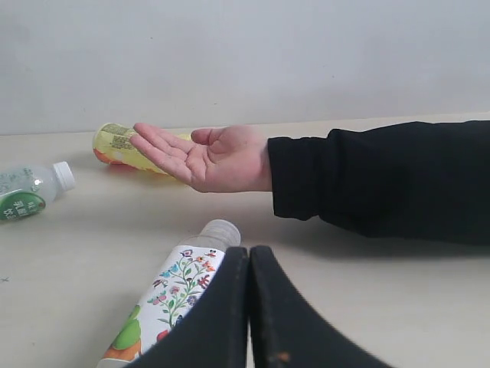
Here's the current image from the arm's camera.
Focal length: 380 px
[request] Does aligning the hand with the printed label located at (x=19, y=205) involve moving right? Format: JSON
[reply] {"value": false}
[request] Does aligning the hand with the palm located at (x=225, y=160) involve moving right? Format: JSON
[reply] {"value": false}
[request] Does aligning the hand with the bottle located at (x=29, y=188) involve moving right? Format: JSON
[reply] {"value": false}
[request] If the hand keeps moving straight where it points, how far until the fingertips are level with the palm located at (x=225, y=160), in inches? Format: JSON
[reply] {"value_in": 9.7}
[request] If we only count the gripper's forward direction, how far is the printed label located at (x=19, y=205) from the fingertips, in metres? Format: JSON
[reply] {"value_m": 0.326}
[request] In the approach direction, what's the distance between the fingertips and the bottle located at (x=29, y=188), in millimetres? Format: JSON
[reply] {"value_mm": 341}
